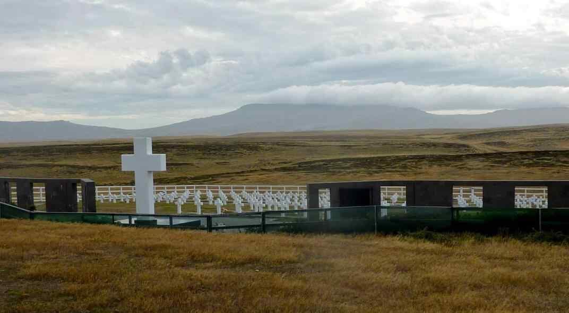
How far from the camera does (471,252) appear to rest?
15.3 metres

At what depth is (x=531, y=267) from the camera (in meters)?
13.6

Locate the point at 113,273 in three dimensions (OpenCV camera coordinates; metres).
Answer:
(-3.25, 2.22, 11.23)

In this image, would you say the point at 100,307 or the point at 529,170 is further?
the point at 529,170

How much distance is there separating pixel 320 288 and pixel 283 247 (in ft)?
14.1

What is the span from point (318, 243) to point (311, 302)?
21.3 ft

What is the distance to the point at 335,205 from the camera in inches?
932

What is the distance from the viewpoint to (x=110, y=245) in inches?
570

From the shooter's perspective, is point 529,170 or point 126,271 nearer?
point 126,271

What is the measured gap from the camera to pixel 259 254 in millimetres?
13719

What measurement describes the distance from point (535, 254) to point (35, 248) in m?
12.3

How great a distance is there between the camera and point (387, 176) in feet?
202

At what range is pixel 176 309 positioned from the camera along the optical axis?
9.01 m

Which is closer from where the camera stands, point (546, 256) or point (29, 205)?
point (546, 256)

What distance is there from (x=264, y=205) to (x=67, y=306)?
85.8 ft

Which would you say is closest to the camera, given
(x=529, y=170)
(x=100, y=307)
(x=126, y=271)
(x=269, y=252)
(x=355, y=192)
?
(x=100, y=307)

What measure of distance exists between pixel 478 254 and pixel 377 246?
2.59m

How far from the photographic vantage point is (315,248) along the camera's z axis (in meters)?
15.3

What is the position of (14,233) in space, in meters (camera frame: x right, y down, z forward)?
(-7.29, 2.06, 15.91)

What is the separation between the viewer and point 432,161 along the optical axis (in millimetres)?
76938

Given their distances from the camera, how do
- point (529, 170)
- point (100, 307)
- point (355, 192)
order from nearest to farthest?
point (100, 307) < point (355, 192) < point (529, 170)

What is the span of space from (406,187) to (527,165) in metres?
52.0

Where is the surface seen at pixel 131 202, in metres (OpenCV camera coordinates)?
(-10.32, 3.11, 39.78)
